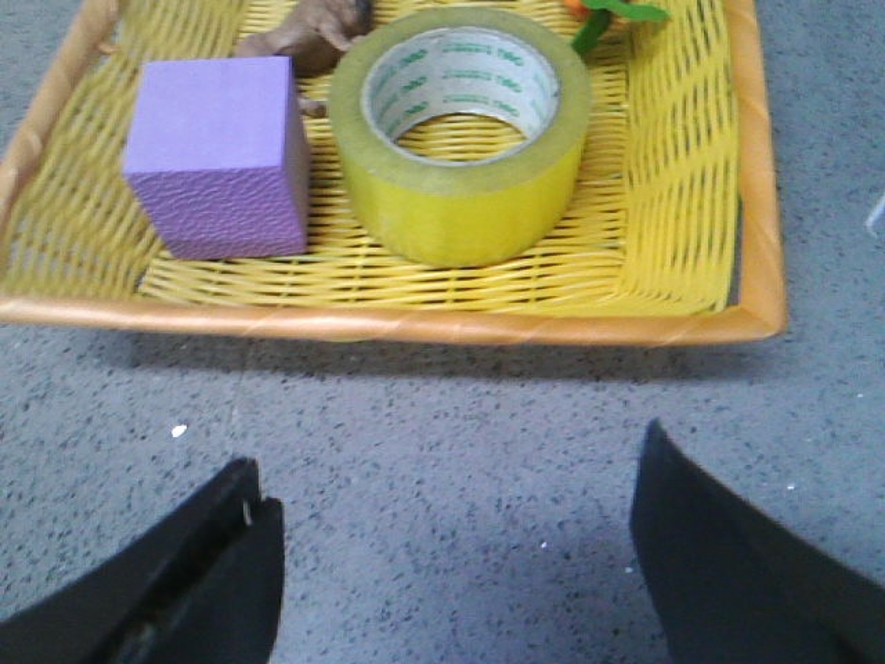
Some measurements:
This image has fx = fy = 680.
the on-screen vertical direction for getting the purple sponge block @ x=216, y=162 to the tape is up
Carrying the tape to the purple sponge block @ x=216, y=162 means a horizontal move to the left in the frame.
The purple sponge block @ x=216, y=162 is the target; the vertical direction the yellow basket @ x=634, y=269 needs to travel in the image is up.
In order to be centred horizontally, the yellow basket @ x=634, y=269 would have to be shifted to the left.
